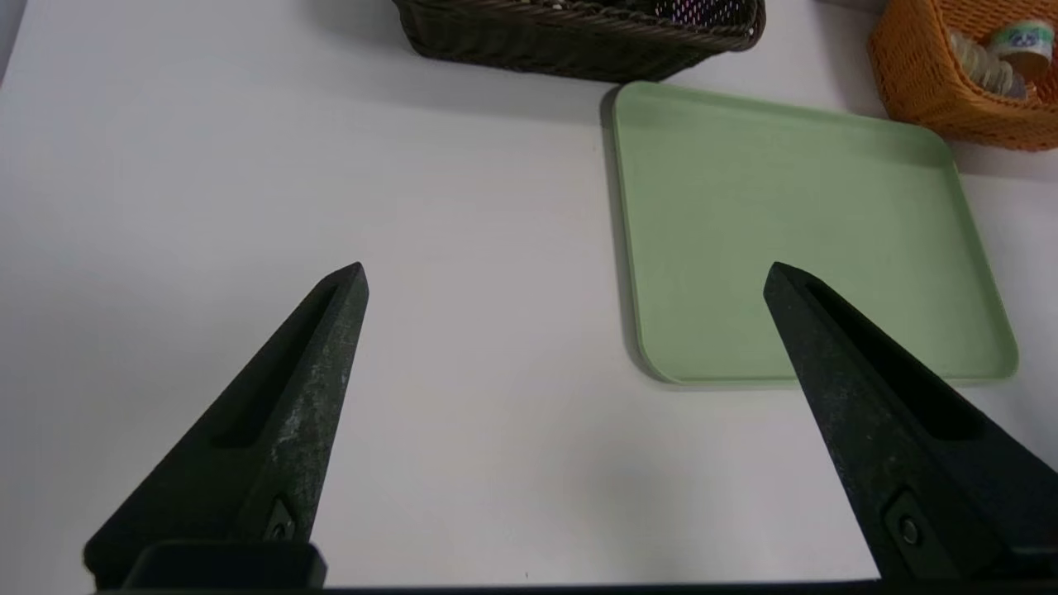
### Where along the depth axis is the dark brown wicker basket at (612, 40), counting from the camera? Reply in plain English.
From where the picture was taken, the dark brown wicker basket at (612, 40) is about 39.6 cm away.

